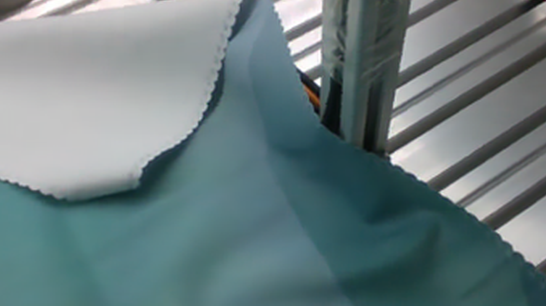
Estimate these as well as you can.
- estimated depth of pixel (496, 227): 445 millimetres
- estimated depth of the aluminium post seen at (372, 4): 321 millimetres
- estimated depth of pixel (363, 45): 342 millimetres
